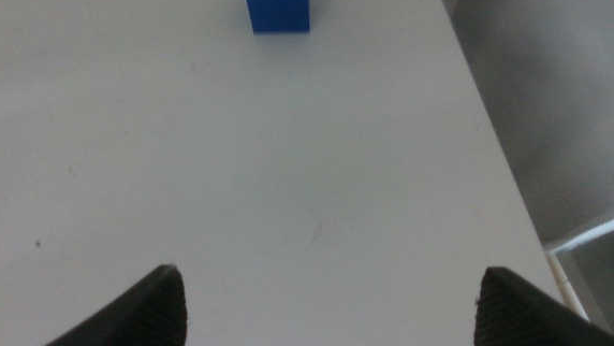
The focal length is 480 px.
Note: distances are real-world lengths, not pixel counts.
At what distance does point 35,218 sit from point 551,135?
531 mm

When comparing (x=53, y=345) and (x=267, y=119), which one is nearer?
(x=53, y=345)

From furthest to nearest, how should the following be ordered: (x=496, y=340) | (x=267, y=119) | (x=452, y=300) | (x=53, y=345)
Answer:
(x=267, y=119) → (x=452, y=300) → (x=496, y=340) → (x=53, y=345)

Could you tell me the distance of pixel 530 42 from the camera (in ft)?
1.835

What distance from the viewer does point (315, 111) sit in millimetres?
400

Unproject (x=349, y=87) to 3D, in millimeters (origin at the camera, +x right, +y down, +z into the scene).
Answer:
(36, -72, 407)

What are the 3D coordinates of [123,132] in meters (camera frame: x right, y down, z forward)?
(-0.151, -0.033, 0.399)

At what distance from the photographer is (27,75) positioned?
0.424 meters

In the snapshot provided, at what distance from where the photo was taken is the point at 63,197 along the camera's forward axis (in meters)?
0.380

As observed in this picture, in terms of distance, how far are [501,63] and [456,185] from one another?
333mm

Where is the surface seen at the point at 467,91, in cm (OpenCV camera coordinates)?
(13.2, -6.7, 40.2)

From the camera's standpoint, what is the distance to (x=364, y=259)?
0.353 meters

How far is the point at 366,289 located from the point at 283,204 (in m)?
0.087

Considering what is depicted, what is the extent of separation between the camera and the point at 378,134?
1.278 feet

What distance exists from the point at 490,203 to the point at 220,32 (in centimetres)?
26.9

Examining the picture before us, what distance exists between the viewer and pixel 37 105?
0.412 m

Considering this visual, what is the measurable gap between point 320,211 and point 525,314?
0.275 meters

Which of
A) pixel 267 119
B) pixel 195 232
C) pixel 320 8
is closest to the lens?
pixel 195 232

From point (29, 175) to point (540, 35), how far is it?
524 millimetres

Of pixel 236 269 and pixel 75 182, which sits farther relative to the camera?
pixel 75 182

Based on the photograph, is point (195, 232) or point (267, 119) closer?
point (195, 232)

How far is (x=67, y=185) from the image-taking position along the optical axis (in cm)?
38.3

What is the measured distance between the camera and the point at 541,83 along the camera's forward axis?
557 mm
